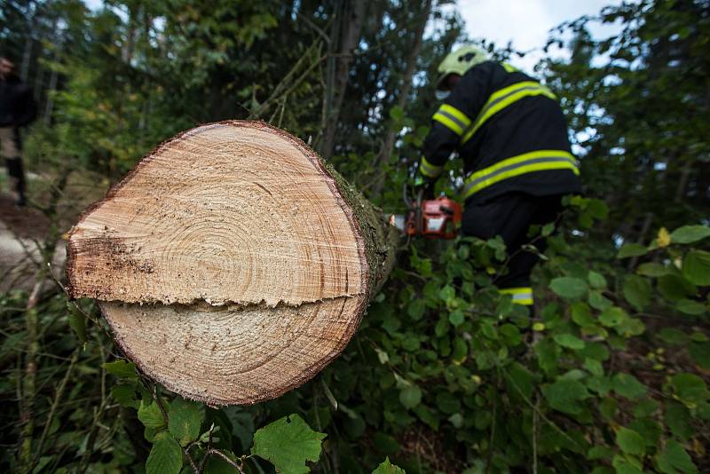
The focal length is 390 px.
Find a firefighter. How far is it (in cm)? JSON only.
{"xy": [500, 154], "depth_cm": 206.5}
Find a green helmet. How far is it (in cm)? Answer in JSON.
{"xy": [460, 62], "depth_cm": 245.1}
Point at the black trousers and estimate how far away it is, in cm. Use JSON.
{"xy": [512, 229], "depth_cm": 205.4}
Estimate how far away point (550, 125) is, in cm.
203.1
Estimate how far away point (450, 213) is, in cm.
198.4
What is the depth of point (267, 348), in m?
0.958
